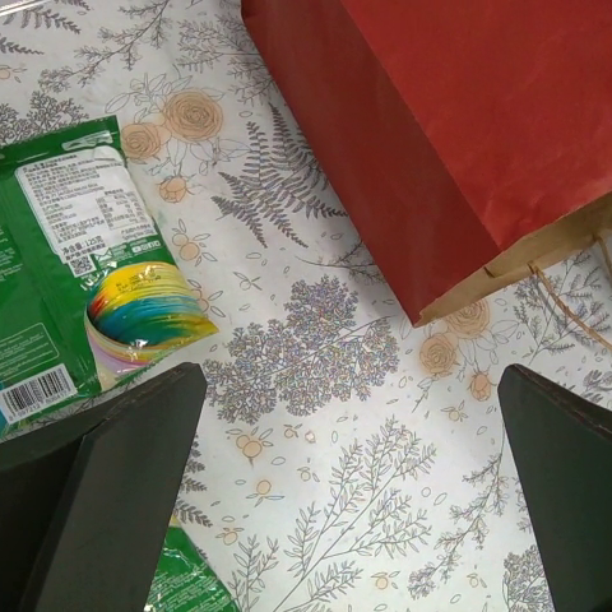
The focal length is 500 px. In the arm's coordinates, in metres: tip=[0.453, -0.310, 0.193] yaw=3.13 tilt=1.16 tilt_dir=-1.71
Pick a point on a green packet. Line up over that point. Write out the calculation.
Green packet: pixel (72, 296)
Spot straight below the gripper: (274, 411)
Offset right in the image ≈ -0.119 m
Offset up in the image ≈ 0.058 m
Image right, in the arm's axes = (cos(yaw), sin(yaw)) = (cos(3.13), sin(3.13)) = (-1.000, 0.012)
Image up, in the arm's axes = (-sin(yaw), cos(yaw)) = (-0.012, -1.000)
Move = offset right × image right + offset up × image up = -0.119 × (-1.000, 0.012) + 0.058 × (-0.012, -1.000) = (0.118, -0.059) m
Goal = tip + move = (0.453, -0.310) + (0.118, -0.059) = (0.571, -0.369) m
Length of the move = √(0.118² + (-0.059)²) = 0.132 m
Lined up before the move (within 0.02 m)? 0.132 ≥ 0.02, so no
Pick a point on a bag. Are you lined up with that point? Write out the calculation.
Bag: pixel (485, 134)
Spot straight below the gripper: (274, 411)
Offset right in the image ≈ 0.069 m
Offset up in the image ≈ 0.114 m
Image right, in the arm's axes = (cos(yaw), sin(yaw)) = (cos(3.13), sin(3.13)) = (-1.000, 0.012)
Image up, in the arm's axes = (-sin(yaw), cos(yaw)) = (-0.012, -1.000)
Move = offset right × image right + offset up × image up = 0.069 × (-1.000, 0.012) + 0.114 × (-0.012, -1.000) = (-0.070, -0.113) m
Goal = tip + move = (0.453, -0.310) + (-0.070, -0.113) = (0.383, -0.423) m
Length of the move = √((-0.070)² + (-0.113)²) = 0.133 m
Lined up (within 0.02 m)? 0.133 ≥ 0.02, so no
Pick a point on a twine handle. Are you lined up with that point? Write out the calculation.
Twine handle: pixel (536, 270)
Spot straight below the gripper: (274, 411)
Offset right in the image ≈ 0.195 m
Offset up in the image ≈ 0.110 m
Image right, in the arm's axes = (cos(yaw), sin(yaw)) = (cos(3.13), sin(3.13)) = (-1.000, 0.012)
Image up, in the arm's axes = (-sin(yaw), cos(yaw)) = (-0.012, -1.000)
Move = offset right × image right + offset up × image up = 0.195 × (-1.000, 0.012) + 0.110 × (-0.012, -1.000) = (-0.196, -0.108) m
Goal = tip + move = (0.453, -0.310) + (-0.196, -0.108) = (0.257, -0.418) m
Length of the move = √((-0.196)² + (-0.108)²) = 0.224 m
Lined up (within 0.02 m)? 0.224 ≥ 0.02, so no
